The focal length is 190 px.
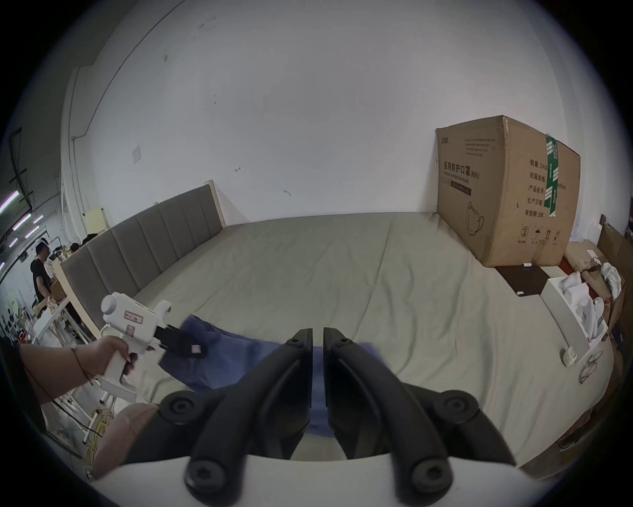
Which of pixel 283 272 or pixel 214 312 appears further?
pixel 283 272

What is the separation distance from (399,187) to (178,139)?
1.72 m

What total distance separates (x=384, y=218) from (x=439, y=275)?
544 millimetres

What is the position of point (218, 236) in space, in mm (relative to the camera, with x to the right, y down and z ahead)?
(-670, -117, 1162)

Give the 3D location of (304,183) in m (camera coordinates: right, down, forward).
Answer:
(-0.072, -0.431, 1.102)

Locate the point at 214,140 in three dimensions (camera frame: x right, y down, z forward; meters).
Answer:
(-0.733, -0.811, 1.054)

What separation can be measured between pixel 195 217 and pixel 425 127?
59.32 inches

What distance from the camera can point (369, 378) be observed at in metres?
0.06

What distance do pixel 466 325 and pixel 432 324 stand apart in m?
0.09

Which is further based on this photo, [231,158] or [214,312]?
[231,158]

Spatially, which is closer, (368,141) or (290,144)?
(368,141)

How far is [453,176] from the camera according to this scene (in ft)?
2.24

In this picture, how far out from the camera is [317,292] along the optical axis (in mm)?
519

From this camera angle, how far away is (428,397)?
0.157 feet

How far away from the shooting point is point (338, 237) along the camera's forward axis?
2.694 ft

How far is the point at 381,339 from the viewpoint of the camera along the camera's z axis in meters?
0.35

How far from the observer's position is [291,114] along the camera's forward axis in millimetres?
896

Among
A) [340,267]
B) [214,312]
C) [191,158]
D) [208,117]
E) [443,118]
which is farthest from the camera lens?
[191,158]

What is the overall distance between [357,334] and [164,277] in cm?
95.4

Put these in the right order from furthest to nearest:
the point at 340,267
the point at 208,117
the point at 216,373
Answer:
1. the point at 208,117
2. the point at 340,267
3. the point at 216,373

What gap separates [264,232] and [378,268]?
70.6cm

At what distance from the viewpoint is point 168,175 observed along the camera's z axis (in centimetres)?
127.1

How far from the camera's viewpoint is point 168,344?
24.7cm
